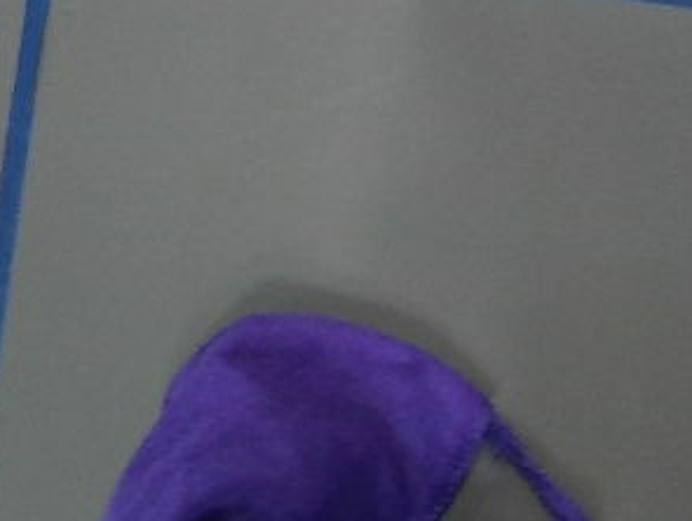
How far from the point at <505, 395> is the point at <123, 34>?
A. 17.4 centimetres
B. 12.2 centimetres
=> A. 17.4 centimetres
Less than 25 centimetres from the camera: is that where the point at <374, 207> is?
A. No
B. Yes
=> A. No
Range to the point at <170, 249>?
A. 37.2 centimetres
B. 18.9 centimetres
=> A. 37.2 centimetres
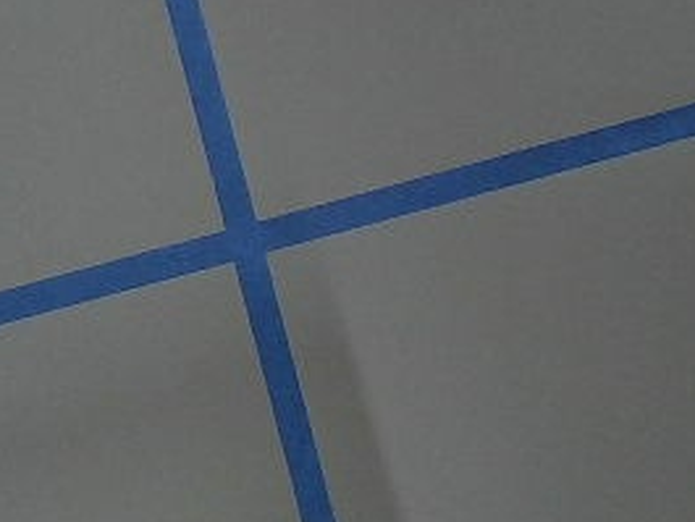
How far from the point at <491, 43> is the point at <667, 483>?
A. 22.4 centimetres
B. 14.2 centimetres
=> B. 14.2 centimetres
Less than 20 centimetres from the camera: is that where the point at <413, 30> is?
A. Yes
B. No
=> B. No
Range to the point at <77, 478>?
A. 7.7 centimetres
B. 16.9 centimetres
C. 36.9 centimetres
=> C. 36.9 centimetres
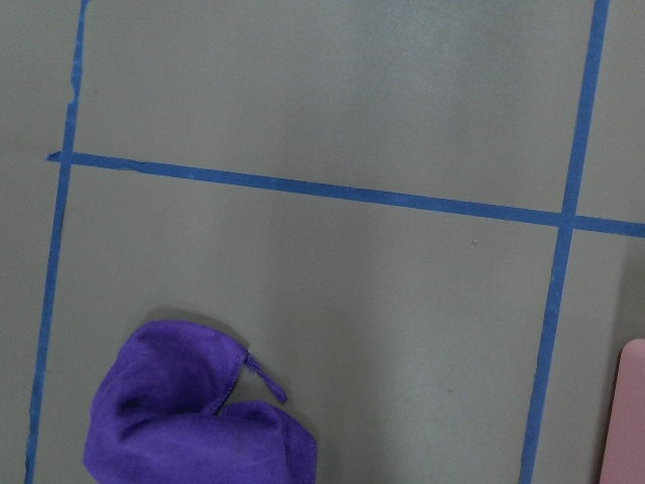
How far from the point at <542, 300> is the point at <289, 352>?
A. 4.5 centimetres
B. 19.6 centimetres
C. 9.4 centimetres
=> B. 19.6 centimetres
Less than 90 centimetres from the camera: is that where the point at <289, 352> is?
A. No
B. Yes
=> B. Yes
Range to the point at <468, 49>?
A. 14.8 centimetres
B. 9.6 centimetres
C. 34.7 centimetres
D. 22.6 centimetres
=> C. 34.7 centimetres
